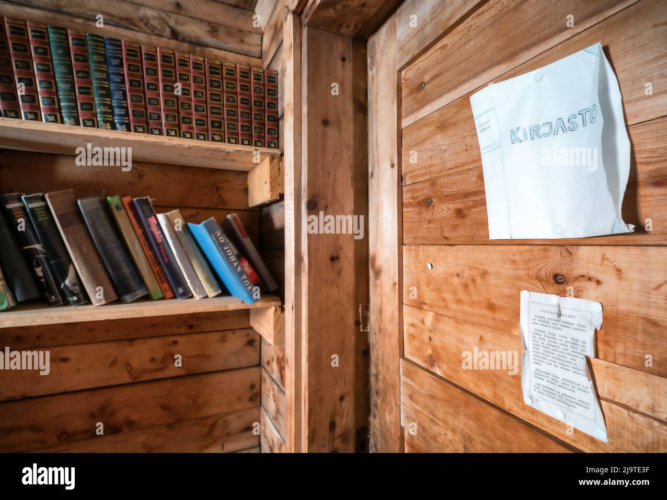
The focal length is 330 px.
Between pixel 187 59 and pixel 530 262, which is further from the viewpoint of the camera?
pixel 187 59

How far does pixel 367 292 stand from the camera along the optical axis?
97 centimetres

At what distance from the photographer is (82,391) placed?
1.06 meters

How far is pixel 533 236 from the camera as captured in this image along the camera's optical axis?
505 mm

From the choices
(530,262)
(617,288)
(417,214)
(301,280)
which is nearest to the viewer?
(617,288)

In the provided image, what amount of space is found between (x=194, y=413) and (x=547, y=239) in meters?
1.23

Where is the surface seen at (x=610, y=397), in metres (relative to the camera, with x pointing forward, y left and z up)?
(0.43, -0.36, -0.19)

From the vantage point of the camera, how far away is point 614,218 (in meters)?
0.41

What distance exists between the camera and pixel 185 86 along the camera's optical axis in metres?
0.96

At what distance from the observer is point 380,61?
90 centimetres

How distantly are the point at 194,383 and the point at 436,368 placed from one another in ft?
2.95

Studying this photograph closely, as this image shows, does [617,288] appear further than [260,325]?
No

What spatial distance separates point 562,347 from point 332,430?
670 mm

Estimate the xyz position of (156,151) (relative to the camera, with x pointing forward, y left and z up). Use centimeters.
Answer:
(100, 54, 30)

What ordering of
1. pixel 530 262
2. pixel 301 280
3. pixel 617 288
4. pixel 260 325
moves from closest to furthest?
pixel 617 288
pixel 530 262
pixel 301 280
pixel 260 325

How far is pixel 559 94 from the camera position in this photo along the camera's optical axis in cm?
46

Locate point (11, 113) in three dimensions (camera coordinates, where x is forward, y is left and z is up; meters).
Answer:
(0.80, 0.78, 0.33)

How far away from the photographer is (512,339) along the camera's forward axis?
545mm

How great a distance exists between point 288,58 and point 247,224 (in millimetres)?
594

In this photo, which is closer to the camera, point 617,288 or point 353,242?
point 617,288

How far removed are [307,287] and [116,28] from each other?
3.40 ft

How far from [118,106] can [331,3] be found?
0.62m

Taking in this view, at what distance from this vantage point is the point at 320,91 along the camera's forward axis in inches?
35.9
